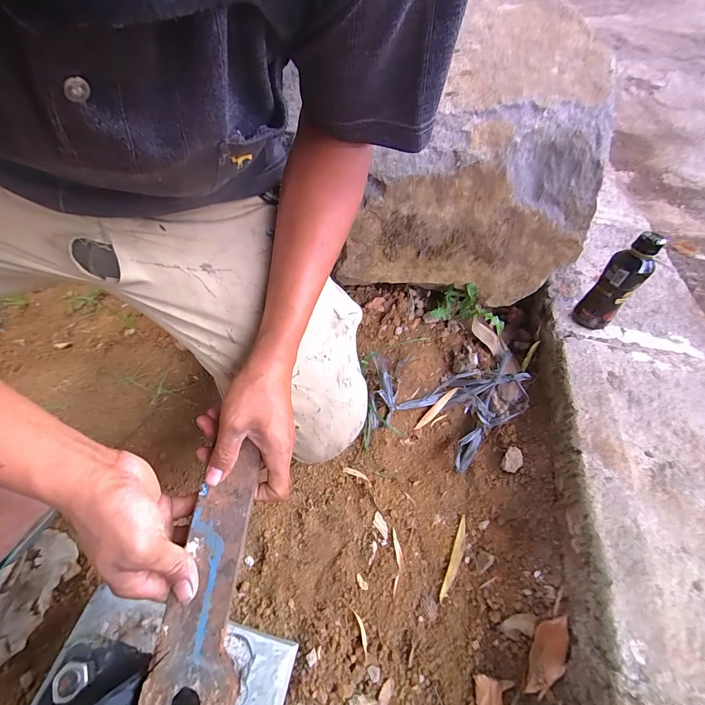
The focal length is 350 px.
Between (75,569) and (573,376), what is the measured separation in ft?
2.35

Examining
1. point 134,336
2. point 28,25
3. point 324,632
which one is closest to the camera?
point 28,25

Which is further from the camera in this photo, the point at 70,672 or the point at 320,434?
the point at 320,434

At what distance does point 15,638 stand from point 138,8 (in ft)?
2.01

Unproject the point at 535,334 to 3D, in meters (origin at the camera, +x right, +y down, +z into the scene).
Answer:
(0.323, -0.032, 0.610)

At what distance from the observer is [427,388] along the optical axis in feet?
1.87

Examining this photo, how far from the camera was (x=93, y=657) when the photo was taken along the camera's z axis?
28.0 cm

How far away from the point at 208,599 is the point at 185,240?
1.082 ft

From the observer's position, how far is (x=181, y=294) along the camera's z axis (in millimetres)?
359

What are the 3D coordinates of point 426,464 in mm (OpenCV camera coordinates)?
(108, 163, 504)

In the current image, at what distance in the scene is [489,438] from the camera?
517 millimetres

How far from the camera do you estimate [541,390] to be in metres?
0.56

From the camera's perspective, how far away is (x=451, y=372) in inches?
23.22

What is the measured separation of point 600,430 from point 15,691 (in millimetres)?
715

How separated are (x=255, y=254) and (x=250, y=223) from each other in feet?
0.13

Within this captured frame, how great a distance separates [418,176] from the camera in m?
0.38

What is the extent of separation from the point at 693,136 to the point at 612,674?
1.91 meters

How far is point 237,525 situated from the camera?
0.31 m

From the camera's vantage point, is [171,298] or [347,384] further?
[347,384]

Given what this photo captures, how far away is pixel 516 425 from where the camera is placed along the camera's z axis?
0.53 metres

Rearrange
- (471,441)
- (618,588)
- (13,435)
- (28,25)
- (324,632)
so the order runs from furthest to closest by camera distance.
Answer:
(471,441) > (324,632) > (618,588) > (13,435) > (28,25)

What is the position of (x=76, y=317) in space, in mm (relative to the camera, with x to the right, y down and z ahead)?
(-624, -80, 783)

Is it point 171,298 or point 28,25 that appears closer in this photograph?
point 28,25
